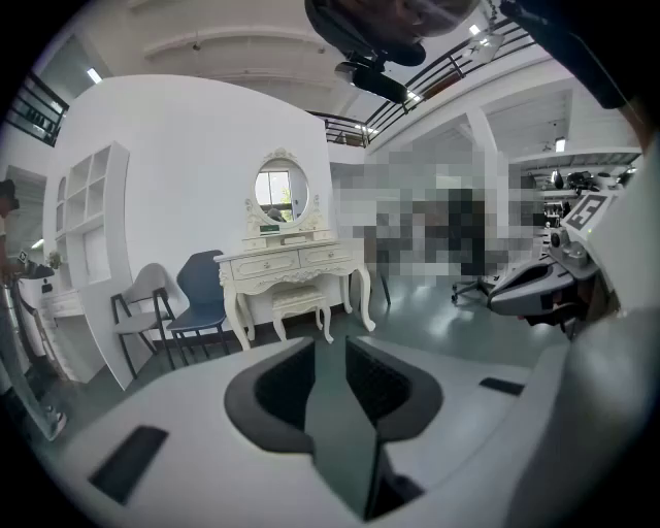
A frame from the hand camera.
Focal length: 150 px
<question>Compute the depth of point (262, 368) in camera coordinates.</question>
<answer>2.4in</answer>
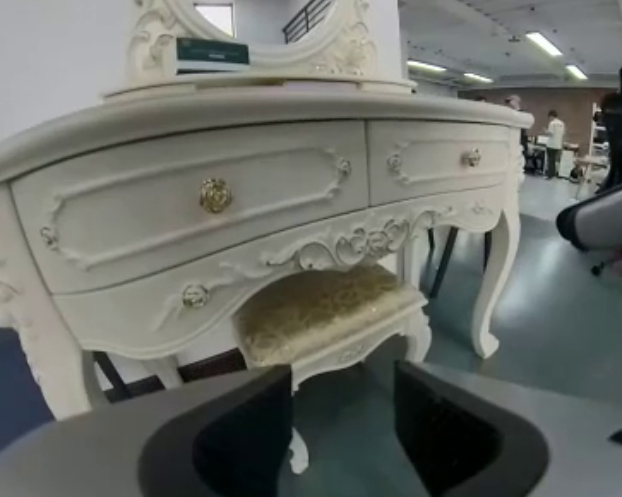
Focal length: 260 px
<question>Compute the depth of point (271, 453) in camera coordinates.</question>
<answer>2.9in</answer>
